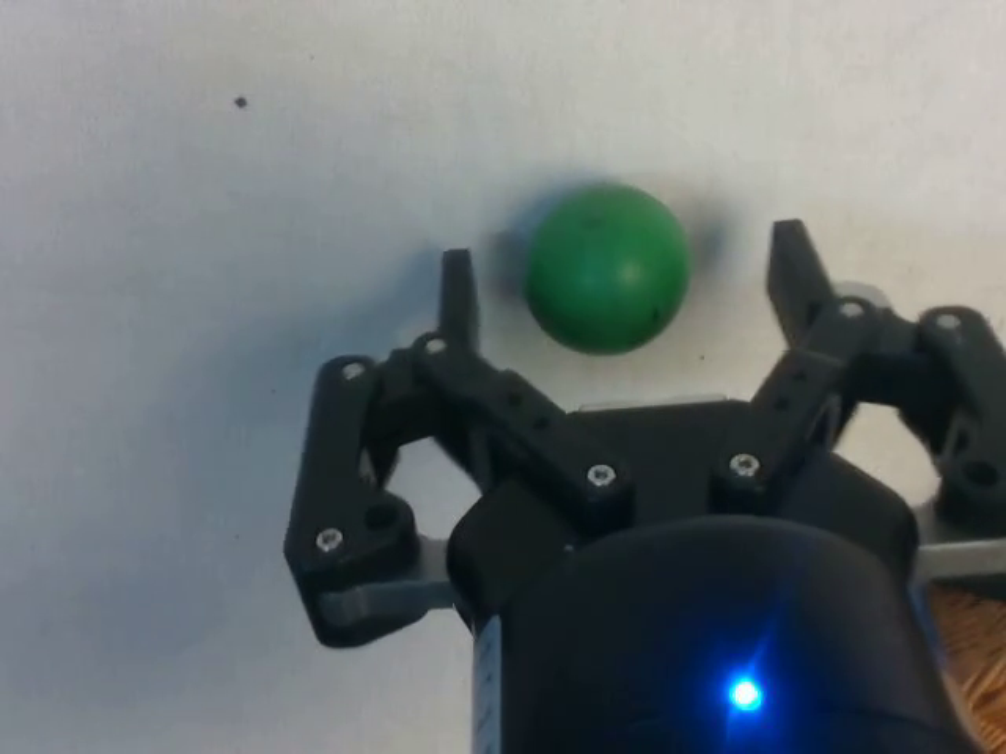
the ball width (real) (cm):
4
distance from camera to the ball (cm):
23
